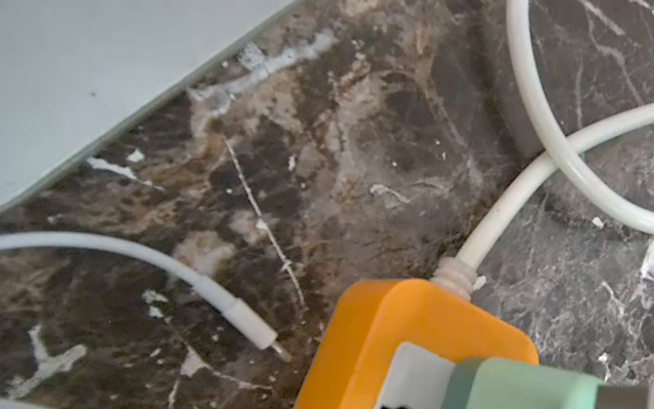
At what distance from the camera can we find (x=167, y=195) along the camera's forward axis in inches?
5.86

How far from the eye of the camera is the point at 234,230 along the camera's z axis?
0.497ft

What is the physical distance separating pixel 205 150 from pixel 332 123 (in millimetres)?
33

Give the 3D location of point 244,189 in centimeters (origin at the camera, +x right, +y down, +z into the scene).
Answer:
(-1.9, -0.3, 15.4)

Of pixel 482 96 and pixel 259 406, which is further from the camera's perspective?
pixel 482 96

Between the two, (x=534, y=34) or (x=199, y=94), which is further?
(x=534, y=34)

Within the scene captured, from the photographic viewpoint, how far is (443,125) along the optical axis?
172mm

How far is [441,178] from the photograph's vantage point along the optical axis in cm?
16.9

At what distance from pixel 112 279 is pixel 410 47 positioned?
0.10 m

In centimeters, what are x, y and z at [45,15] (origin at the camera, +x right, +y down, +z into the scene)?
(-5.3, -3.5, 13.5)

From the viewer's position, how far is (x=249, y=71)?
6.24 inches

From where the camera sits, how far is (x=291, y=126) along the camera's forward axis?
15.9cm

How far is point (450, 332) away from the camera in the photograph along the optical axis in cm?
12.8

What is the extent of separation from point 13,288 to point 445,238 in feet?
0.33

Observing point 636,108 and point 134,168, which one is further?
point 636,108

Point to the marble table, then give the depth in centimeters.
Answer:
(400,130), 16.7 centimeters

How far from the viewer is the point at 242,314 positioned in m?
0.15

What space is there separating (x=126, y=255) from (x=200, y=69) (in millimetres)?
43
